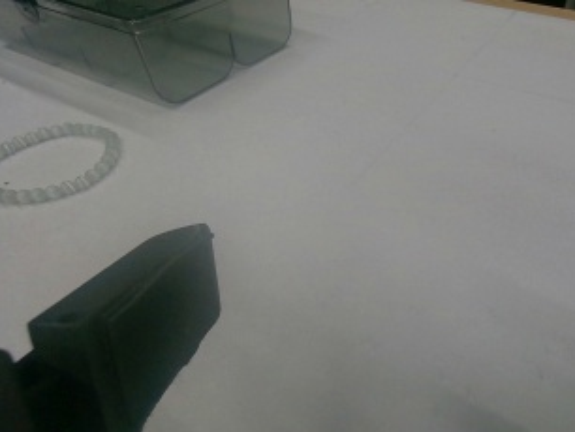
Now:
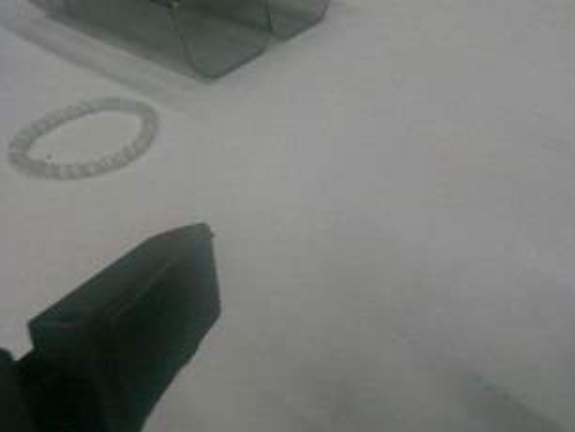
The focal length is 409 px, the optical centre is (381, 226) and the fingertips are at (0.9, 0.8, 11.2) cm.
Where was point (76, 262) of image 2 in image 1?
[35, 286]
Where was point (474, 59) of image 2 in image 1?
[430, 80]
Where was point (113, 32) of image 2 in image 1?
[75, 61]
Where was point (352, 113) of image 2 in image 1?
[314, 133]
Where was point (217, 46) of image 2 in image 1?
[181, 72]
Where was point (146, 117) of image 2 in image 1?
[109, 142]
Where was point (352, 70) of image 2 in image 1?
[314, 93]
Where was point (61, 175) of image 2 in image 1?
[19, 201]
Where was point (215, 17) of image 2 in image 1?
[179, 45]
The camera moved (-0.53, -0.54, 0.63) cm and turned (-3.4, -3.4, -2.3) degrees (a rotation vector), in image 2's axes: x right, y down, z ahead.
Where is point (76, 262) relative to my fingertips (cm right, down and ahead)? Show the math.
Match in image 1: (35, 286)
Lens distortion: small
Corrected for the turn = (35, 286) rotated by (3.4, 3.4, 2.3) degrees = (75, 247)
Parallax in y = 247 − 262 = -15 px
Pixels from centre = 247 − 226 = 21 px
Depth = (focal length × move down − pixels from centre × move ahead) ÷ parallax = (409 × (-0.54) − 21 × 0.63) ÷ (-15) = (-220.86 − 13.23) ÷ (-15) = -234.09 ÷ (-15) = 15.6 cm
Right of the camera ≈ -11.8 cm
Down from the camera ≈ 1.4 cm
Offset = (right, down, depth) − fingertips = (-11.8, 1.4, 15.6) − (0.9, 0.8, 11.2) = (-12.7, 0.6, 4.4) cm
Between the fingers? no
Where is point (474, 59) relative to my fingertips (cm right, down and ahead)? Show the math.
Match in image 1: (430, 80)
Lens distortion: small
Corrected for the turn = (430, 80) rotated by (3.4, 3.4, 2.3) degrees = (463, 53)
Parallax in x = 463 − 474 = -11 px
Pixels from centre = 463 − 381 = 82 px
Depth = (focal length × move right − pixels from centre × move ahead) ÷ parallax = (409 × (-0.53) − 82 × 0.63) ÷ (-11) = (-216.77 − 51.66) ÷ (-11) = -268.43 ÷ (-11) = 24.4 cm
Right of the camera = (x − centre x) × depth ÷ focal length = (474 − 381) × 24.4 ÷ 409 = 5.5 cm
Down from the camera = (y − centre y) × depth ÷ focal length = (59 − 226) × 24.4 ÷ 409 = -10.0 cm
Offset = (right, down, depth) − fingertips = (5.5, -10.0, 24.4) − (0.9, 0.8, 11.2) = (4.6, -10.8, 13.2) cm
Between the fingers? no
